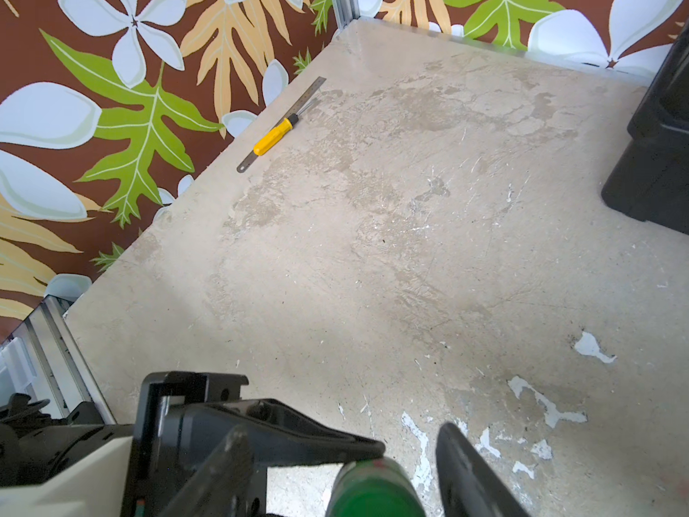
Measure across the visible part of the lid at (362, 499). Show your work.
Actual size ≈ 2.8 cm
Opposite edges: (330, 499), (419, 499)
Apparent size = 419 − 330 = 89 px
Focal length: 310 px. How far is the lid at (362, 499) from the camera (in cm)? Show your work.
Distance from the camera = focal length × actual size ÷ apparent size = 310 × 2.8 ÷ 89 = 9.8 cm
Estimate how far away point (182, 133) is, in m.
0.52
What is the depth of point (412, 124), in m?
0.45
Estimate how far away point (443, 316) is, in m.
0.33
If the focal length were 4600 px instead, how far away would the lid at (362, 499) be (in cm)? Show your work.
Distance from the camera = focal length × actual size ÷ apparent size = 4600 × 2.8 ÷ 89 = 144.7 cm
